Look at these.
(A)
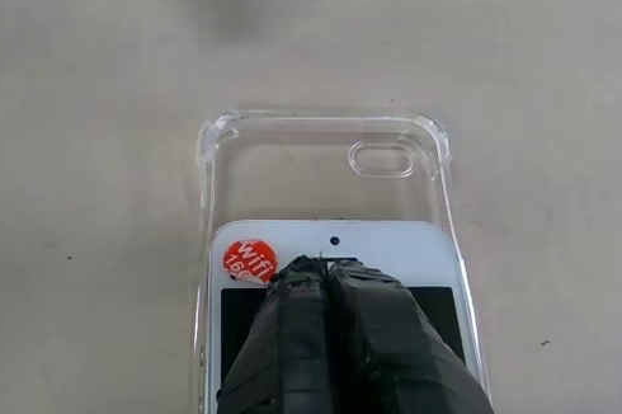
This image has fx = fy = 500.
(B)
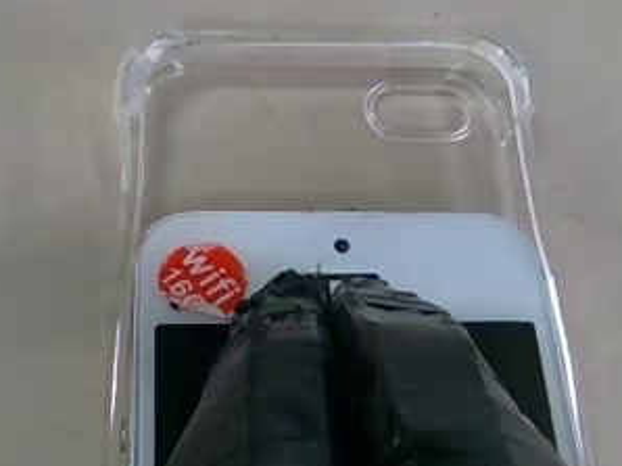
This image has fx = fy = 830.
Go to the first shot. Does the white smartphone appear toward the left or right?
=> right
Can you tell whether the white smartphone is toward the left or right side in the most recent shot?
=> right
